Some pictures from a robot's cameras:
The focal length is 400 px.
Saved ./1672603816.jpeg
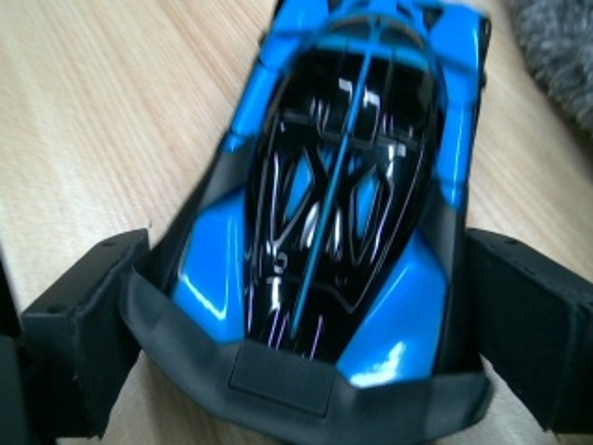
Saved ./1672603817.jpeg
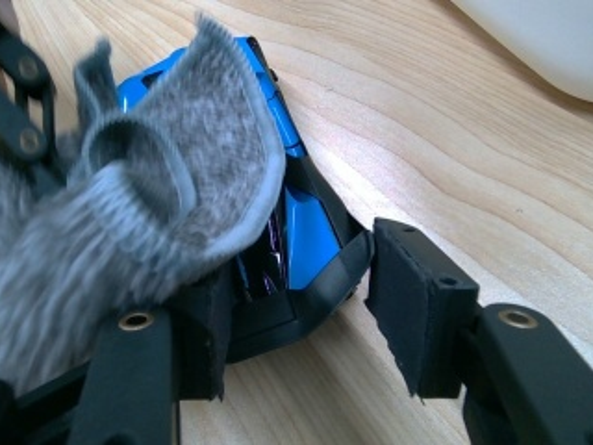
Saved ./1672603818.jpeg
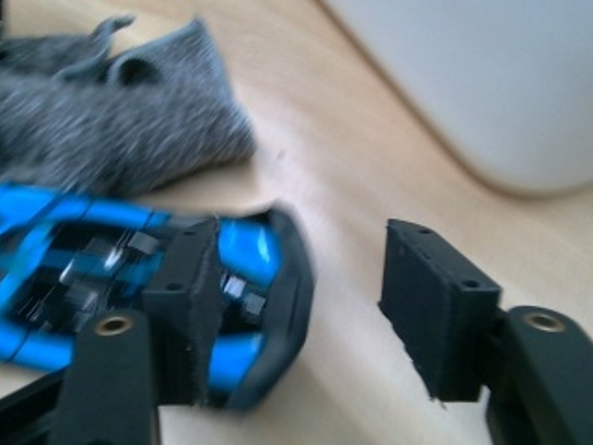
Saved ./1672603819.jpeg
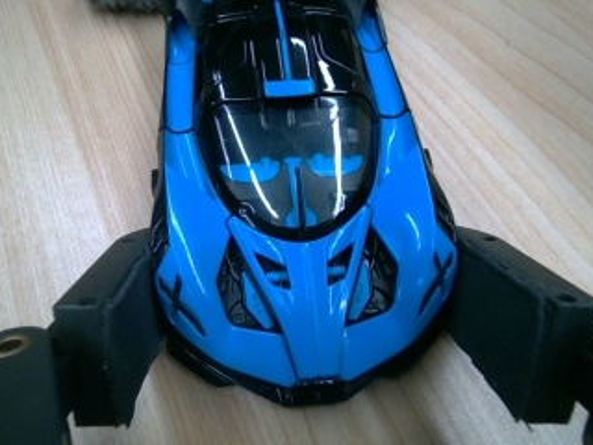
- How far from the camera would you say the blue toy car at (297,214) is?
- Around 0.078 meters.
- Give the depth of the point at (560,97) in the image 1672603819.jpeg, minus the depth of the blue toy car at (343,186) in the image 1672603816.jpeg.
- 0.059 meters.
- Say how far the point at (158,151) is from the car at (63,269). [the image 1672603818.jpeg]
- Around 0.062 meters.
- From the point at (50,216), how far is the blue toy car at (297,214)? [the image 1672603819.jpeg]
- Around 0.078 meters.
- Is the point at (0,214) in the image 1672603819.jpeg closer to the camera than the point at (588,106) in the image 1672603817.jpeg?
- Yep.
